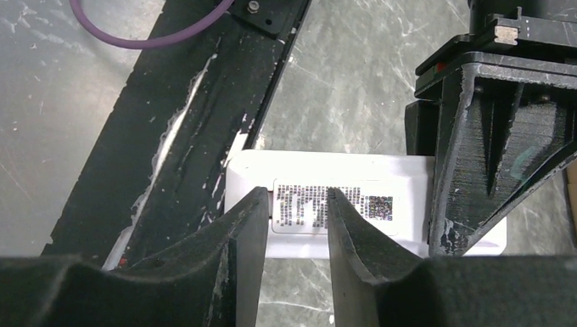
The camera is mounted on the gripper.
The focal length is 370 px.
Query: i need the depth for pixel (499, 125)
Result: 0.150 meters
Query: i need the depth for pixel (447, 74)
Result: 0.154 meters
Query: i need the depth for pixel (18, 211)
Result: 0.295 meters
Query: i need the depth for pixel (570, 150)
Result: 0.150 meters
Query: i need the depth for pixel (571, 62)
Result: 0.147 meters
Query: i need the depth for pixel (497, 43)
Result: 0.134 meters
